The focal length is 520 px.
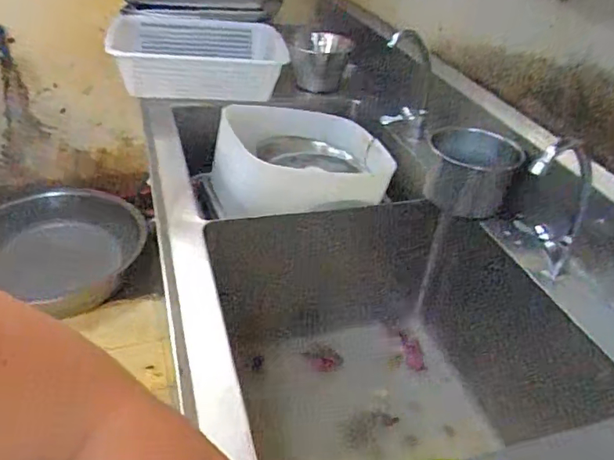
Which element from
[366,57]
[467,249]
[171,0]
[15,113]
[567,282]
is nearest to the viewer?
[567,282]

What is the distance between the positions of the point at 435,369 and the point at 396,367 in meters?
0.08

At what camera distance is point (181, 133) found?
122.5cm

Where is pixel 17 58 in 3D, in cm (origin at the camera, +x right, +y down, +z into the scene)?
(-108.8, -64.7, 194.0)

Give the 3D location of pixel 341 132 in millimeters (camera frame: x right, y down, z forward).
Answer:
(86, -245, 1295)

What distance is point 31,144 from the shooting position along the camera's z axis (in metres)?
2.07

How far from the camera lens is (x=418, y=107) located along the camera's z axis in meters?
1.22

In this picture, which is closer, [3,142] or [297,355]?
[297,355]

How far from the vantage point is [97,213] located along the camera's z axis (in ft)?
7.04

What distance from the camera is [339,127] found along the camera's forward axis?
51.17 inches

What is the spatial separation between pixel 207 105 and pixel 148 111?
143 mm

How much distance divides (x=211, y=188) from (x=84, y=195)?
44.13 inches

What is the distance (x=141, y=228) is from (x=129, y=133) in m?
0.39

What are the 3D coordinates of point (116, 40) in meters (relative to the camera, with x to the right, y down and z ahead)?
(-0.555, -0.553, 1.501)

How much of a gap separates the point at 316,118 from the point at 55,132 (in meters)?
1.29

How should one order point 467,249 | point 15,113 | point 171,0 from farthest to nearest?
point 15,113 > point 171,0 > point 467,249

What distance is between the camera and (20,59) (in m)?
1.93

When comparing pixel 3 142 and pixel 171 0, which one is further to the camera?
pixel 3 142

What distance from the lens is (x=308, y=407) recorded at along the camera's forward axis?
1078 millimetres

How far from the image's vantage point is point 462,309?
3.392ft

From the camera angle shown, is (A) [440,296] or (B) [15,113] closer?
(A) [440,296]

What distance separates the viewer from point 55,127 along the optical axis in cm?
206.3

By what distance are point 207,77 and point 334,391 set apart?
82.0cm
